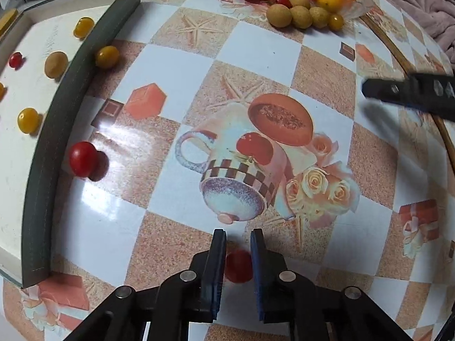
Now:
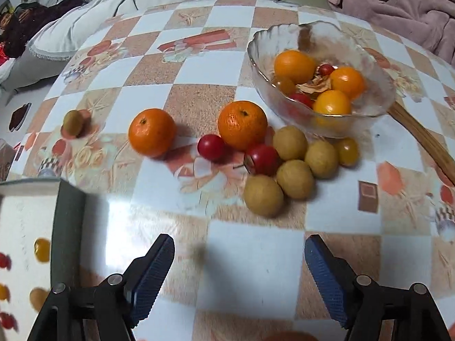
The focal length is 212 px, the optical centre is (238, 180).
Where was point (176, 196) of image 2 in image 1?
[217, 7]
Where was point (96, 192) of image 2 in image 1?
[150, 1]
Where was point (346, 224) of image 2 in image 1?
[330, 54]
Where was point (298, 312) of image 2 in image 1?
[294, 84]
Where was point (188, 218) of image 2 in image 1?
[223, 16]
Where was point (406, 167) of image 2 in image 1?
[379, 56]
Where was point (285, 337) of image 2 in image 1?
[282, 99]
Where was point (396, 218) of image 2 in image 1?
[368, 73]
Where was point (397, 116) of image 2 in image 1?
[378, 33]
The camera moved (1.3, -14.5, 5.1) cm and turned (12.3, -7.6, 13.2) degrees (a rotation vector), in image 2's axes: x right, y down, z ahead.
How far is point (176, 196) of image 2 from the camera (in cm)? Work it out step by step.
Match in image 1: (217, 7)
Lens distortion: too large to triangulate
Depth ≈ 15.2 cm
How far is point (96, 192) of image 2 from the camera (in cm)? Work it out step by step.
Match in image 1: (150, 1)
Lens distortion: too large to triangulate
Depth ≈ 15.5 cm
